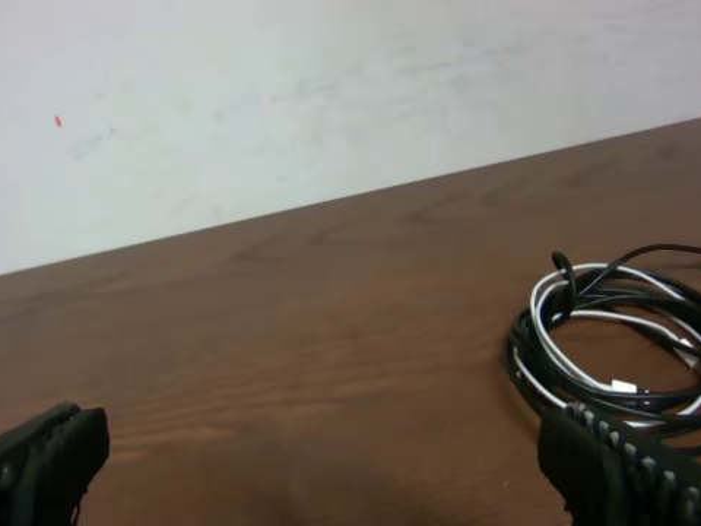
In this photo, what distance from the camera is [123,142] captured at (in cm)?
53.6

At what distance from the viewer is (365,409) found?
31.6 centimetres

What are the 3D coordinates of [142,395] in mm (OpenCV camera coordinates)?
(-161, 102, 357)

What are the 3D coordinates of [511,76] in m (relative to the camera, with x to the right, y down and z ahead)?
(0.200, -0.232, 0.599)

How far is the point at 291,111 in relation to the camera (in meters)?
0.56

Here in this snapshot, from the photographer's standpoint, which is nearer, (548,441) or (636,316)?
(548,441)

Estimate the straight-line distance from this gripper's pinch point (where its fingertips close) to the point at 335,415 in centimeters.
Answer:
23.1

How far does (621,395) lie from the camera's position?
0.927 ft

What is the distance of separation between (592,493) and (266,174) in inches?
21.55

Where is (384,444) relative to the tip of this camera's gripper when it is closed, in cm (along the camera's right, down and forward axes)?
(2.6, 7.7, 19.6)

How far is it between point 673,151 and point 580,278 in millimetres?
361

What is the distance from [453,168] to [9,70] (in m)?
0.53

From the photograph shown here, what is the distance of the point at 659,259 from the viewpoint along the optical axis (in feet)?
1.36

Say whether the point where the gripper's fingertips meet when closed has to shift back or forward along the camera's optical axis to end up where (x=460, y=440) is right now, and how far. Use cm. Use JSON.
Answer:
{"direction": "forward", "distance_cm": 19.3}

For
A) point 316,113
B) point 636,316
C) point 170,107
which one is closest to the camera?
point 636,316

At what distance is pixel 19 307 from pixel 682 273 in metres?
0.64

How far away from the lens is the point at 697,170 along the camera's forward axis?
54.9 cm

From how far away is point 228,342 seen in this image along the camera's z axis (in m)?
0.40

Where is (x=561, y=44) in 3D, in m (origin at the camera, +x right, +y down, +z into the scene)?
(0.259, -0.269, 0.595)

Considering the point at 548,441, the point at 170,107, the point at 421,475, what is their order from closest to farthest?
the point at 548,441 → the point at 421,475 → the point at 170,107

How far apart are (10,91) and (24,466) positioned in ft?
1.87

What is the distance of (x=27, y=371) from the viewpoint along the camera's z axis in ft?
1.31

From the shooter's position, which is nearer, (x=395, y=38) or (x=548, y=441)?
(x=548, y=441)

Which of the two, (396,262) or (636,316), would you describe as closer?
(636,316)

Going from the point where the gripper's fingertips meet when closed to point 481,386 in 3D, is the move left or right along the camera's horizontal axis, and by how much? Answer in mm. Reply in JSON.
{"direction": "right", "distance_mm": 93}

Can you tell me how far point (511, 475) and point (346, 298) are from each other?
0.681ft

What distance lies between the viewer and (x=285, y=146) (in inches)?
22.76
